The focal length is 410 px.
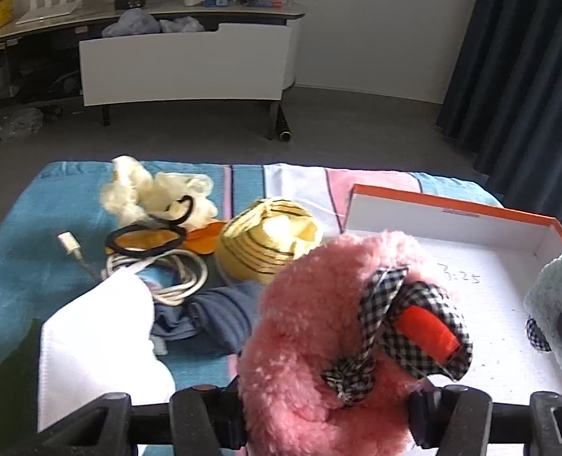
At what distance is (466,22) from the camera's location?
143.5cm

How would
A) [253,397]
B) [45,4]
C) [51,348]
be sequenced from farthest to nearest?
[45,4] > [51,348] > [253,397]

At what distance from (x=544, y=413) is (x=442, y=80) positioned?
5.987ft

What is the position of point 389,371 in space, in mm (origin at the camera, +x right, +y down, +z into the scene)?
(29, 39, 103)

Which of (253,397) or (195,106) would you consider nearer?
(253,397)

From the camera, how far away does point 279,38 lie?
41.64 inches

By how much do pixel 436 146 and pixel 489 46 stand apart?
45.8cm

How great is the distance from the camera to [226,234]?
284 millimetres

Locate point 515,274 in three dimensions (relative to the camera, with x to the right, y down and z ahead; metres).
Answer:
(0.227, 0.041, 0.348)

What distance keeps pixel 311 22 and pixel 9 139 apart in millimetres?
1249

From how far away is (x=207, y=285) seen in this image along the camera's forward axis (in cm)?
28.9

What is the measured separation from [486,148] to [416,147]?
269 millimetres

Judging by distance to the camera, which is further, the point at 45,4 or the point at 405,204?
the point at 45,4

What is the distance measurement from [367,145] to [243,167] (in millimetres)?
1049

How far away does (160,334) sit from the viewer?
243 millimetres

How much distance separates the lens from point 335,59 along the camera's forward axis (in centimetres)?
156.9

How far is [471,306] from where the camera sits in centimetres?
31.6

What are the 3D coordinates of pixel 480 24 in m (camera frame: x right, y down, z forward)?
(0.712, -0.796, 1.265)

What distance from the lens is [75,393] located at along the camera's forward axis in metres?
0.17

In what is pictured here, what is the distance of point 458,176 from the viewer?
1.31 m

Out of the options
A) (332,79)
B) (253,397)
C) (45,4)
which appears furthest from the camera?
(332,79)

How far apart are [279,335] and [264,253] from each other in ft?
0.54

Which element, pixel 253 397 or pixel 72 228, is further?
pixel 72 228
